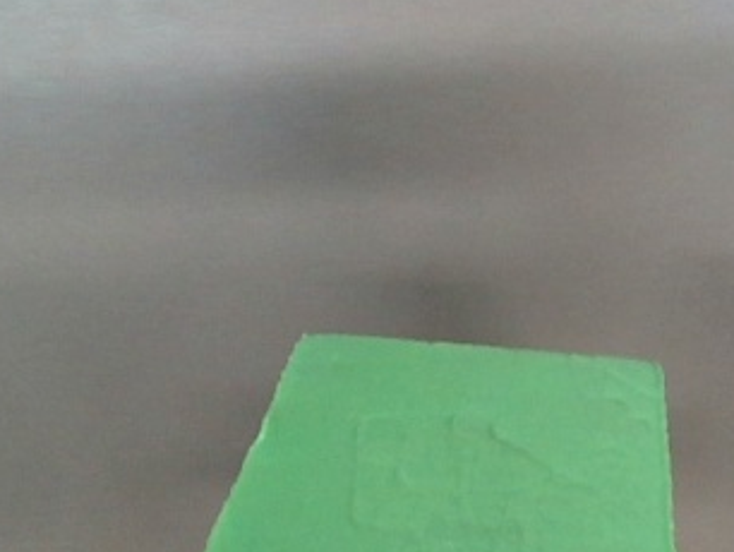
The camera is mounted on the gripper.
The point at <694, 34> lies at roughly 21.1 centimetres from the camera.
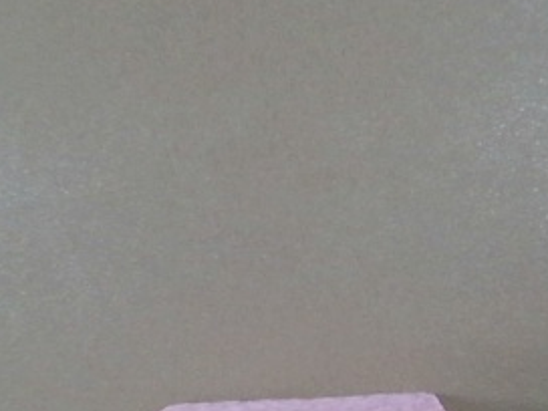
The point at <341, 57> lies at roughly 18.6 centimetres from the camera.
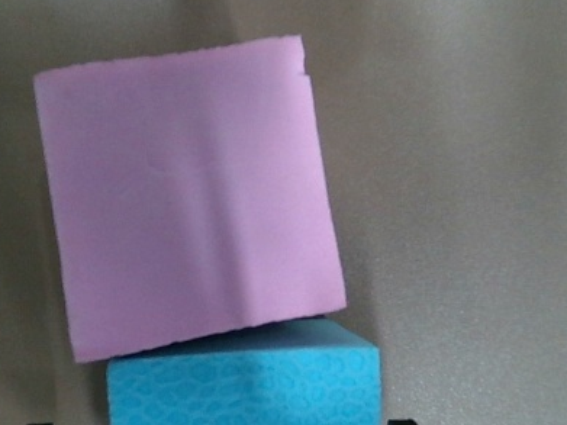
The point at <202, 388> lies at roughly 12.3 centimetres from the camera.
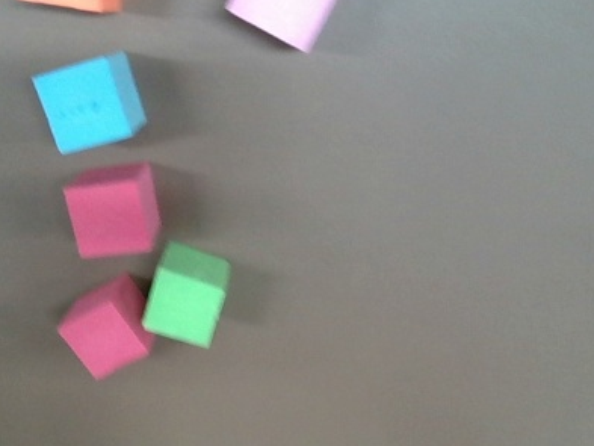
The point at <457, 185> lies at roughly 51.8 centimetres from the camera.
